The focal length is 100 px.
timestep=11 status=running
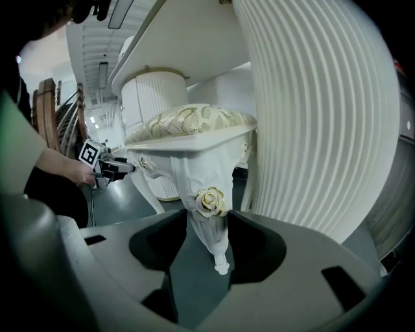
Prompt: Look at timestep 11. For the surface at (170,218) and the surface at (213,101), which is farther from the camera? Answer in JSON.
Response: {"estimate": "surface at (213,101)"}

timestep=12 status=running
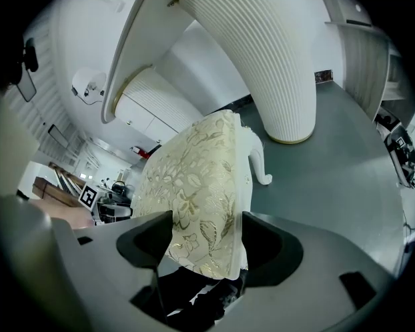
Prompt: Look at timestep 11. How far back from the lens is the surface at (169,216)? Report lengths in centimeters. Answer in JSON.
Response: {"estimate_cm": 7.4}

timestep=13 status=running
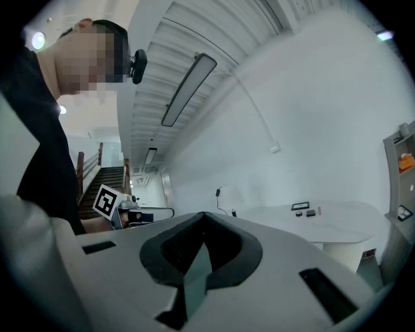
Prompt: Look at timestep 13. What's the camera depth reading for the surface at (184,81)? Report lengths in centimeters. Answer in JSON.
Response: {"estimate_cm": 87.5}

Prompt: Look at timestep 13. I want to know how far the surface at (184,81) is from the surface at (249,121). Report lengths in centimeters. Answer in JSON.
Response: {"estimate_cm": 83.0}

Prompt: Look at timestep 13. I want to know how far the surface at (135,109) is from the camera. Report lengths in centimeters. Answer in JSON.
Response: {"estimate_cm": 130.4}

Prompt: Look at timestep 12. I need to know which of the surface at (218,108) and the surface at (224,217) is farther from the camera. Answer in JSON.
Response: {"estimate": "surface at (218,108)"}

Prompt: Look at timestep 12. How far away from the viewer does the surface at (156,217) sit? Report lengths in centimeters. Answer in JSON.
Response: {"estimate_cm": 6.5}

